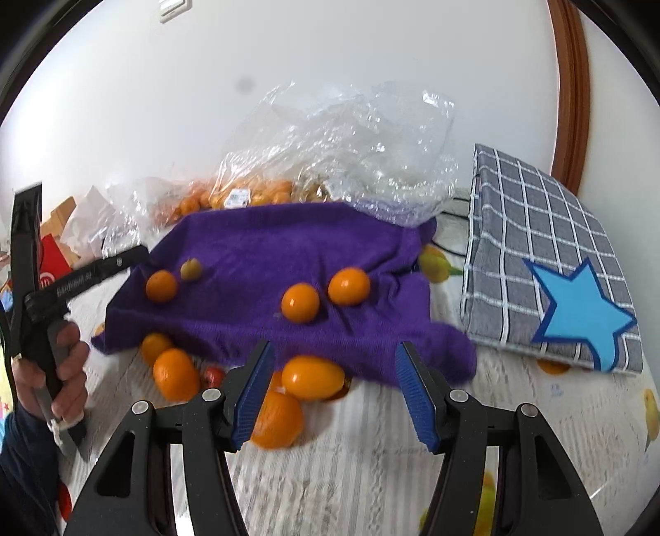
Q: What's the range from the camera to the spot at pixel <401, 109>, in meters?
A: 0.223
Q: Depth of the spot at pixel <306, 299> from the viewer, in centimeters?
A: 20.4
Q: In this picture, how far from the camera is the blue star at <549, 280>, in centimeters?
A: 19.5
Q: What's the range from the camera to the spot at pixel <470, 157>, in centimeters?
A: 40.4
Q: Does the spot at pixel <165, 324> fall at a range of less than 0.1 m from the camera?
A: no
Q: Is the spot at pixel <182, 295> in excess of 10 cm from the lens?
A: yes
